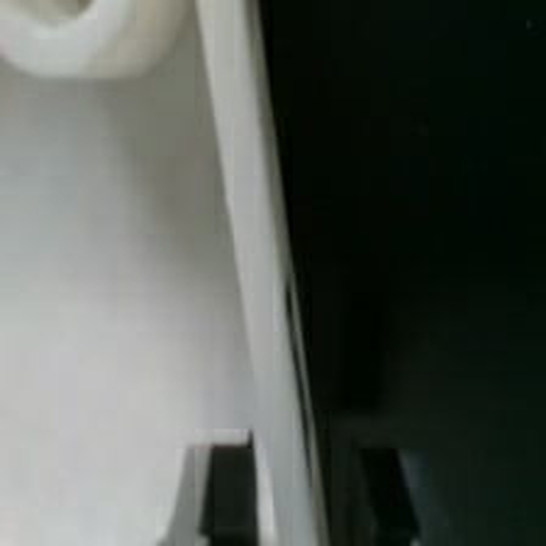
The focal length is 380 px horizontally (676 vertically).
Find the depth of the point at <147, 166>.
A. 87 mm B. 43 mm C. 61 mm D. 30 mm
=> A
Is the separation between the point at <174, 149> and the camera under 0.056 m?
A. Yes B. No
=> B
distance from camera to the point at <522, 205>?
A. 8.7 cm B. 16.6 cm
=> A
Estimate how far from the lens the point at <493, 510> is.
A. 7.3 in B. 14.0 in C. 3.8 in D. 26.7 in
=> C
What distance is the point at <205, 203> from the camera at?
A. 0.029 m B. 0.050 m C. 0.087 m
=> C
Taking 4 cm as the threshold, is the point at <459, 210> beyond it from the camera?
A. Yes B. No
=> A
